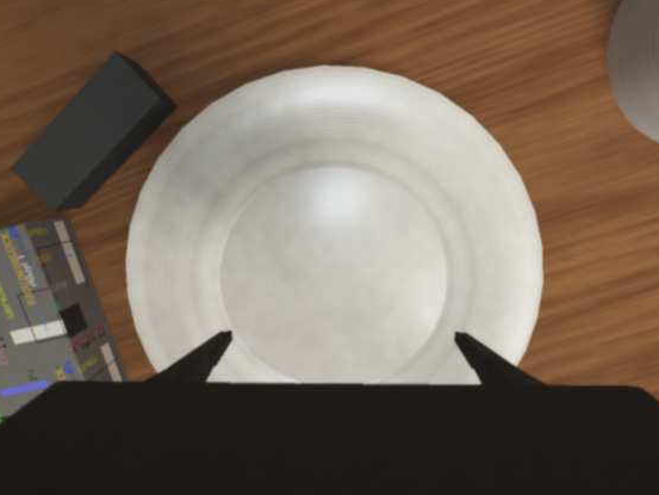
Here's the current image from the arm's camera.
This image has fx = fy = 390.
**Please compute the straight-line distance between the block located at (94, 134) and the box located at (23, 321). A rough figure will do.**
The vector from the block located at (94, 134) to the box located at (23, 321) has a length of 11 cm.

**Need depth of the block located at (94, 134) from the camera. A rough figure will do.**
In camera coordinates, the block located at (94, 134) has a depth of 22 cm.

**what depth is the plate located at (334, 235) at
A rough figure will do.**
The plate located at (334, 235) is at a depth of 24 cm.

**Straight-line distance, the plate located at (334, 235) to the spot at (113, 101)? A rough figure will do.**
The estimated distance from the spot at (113, 101) to the plate located at (334, 235) is 14 cm.

